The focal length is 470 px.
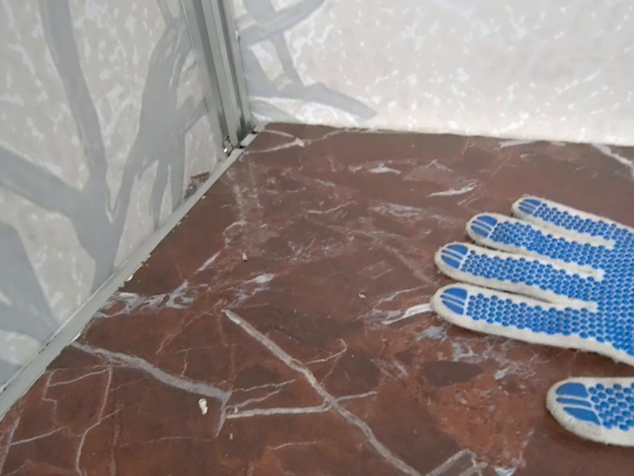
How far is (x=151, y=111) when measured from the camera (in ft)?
1.376

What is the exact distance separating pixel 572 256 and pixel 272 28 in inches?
12.76

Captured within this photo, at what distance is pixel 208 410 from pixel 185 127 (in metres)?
0.303

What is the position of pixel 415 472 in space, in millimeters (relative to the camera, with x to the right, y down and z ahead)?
(41, 91, 188)

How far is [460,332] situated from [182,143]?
1.052ft

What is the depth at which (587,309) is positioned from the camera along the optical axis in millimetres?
239

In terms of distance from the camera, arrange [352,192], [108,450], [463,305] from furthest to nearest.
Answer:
[352,192], [463,305], [108,450]

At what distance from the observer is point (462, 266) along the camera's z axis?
0.909ft

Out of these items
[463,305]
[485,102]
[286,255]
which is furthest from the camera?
[485,102]

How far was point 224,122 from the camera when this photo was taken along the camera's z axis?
19.61 inches

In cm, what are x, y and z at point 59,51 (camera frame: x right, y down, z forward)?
(-17.4, -11.5, 33.4)

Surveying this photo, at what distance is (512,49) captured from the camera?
404mm

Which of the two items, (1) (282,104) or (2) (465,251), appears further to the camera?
(1) (282,104)

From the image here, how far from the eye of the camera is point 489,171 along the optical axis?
1.191 feet

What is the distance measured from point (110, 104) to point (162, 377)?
0.227 meters

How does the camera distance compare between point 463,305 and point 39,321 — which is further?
point 39,321

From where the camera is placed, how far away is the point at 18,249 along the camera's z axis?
1.025 feet

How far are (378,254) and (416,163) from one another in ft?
0.364

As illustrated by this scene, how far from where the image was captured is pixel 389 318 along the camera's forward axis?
0.846 feet

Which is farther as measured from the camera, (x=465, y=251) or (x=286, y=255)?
(x=286, y=255)

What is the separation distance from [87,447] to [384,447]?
0.453 feet

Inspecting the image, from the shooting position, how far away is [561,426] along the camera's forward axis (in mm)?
198

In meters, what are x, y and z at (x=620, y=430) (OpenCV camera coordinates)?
(0.124, 0.074, 0.189)
